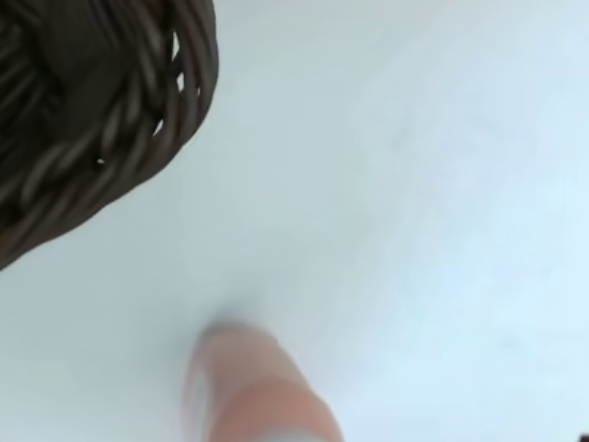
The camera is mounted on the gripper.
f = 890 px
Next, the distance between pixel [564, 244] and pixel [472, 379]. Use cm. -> 5.3 centimeters
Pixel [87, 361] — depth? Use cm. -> 26.2 centimeters
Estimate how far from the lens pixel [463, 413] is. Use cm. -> 28.5 centimeters
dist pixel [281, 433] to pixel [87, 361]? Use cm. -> 10.2 centimeters
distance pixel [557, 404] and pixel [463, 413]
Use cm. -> 3.2 centimeters
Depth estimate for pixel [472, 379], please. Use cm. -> 28.6 centimeters
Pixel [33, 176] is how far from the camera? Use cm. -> 16.5 centimeters
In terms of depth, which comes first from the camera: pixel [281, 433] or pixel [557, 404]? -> pixel [281, 433]
